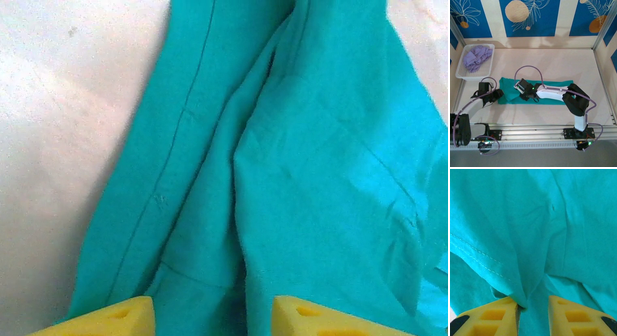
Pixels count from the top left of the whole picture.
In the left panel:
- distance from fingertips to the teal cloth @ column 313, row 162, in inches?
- 3.6 inches
